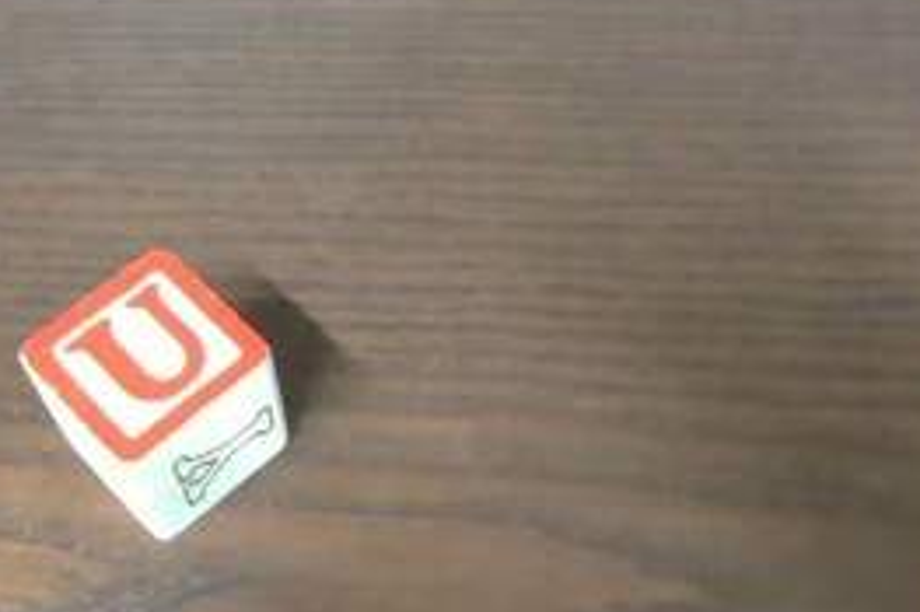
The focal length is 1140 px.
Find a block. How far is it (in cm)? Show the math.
Position in the image: (152, 365)
Edges: (89, 295), (239, 484)
Size in the image = √((239 − 89)² + (484 − 295)²) = 241 px
True size ≈ 4.0 cm
Depth = focal length × true size ÷ size in the image = 1140 × 4.0 ÷ 241 = 18.9 cm
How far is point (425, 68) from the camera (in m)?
0.242
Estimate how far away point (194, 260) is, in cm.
22.3
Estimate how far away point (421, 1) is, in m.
0.252
